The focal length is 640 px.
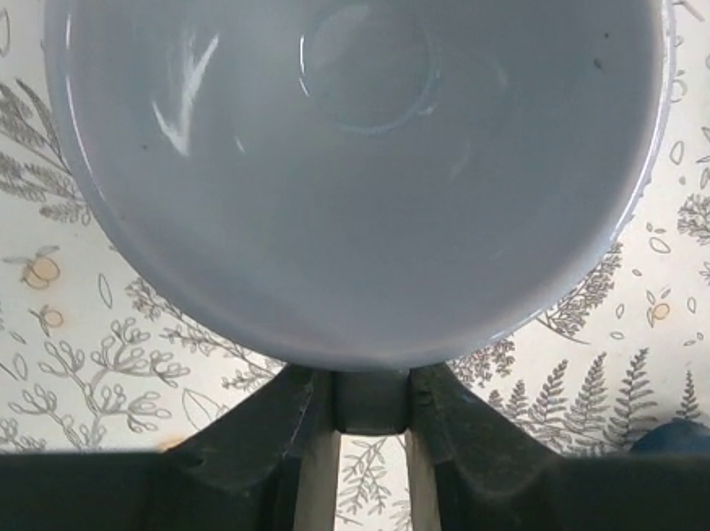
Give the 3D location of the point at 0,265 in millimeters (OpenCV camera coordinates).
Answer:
(-127, 0, 231)

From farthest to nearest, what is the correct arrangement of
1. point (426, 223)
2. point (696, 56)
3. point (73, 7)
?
point (696, 56) > point (426, 223) > point (73, 7)

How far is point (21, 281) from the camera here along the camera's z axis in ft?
0.771

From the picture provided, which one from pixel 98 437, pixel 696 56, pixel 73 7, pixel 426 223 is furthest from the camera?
pixel 98 437

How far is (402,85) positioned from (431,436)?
0.302 ft

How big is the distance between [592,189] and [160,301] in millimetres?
185

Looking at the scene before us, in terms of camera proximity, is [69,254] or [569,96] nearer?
[569,96]

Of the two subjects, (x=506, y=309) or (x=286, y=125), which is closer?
(x=506, y=309)

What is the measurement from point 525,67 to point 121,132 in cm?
7.1

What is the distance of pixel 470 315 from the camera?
0.102 m

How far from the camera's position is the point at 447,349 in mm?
102

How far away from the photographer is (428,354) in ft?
0.338

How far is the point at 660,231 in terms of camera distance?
0.253 m

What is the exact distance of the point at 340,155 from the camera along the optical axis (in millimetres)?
145

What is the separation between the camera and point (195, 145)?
0.378ft

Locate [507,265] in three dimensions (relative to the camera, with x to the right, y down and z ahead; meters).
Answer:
(0.025, 0.000, 0.105)

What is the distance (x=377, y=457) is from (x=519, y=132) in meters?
0.204

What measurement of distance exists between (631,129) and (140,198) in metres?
0.074

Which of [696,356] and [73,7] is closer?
[73,7]

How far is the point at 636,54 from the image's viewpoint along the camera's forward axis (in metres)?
0.090

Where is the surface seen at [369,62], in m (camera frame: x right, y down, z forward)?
(0.004, -0.048, 0.150)

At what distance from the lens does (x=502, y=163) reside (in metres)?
0.118

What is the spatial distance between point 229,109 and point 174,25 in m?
0.022
